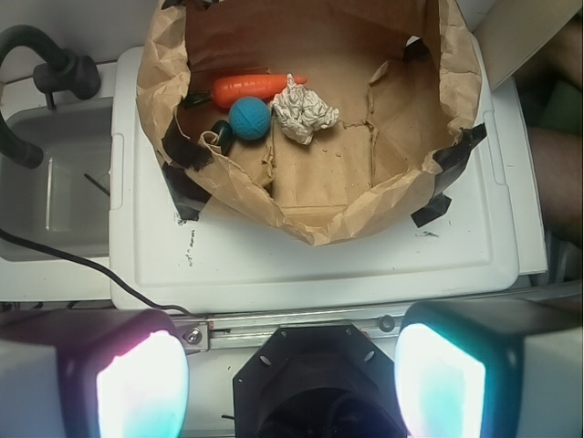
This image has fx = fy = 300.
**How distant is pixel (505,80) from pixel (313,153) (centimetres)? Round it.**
23 centimetres

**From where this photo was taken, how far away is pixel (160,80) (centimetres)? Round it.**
21 centimetres

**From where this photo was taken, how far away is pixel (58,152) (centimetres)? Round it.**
40 centimetres

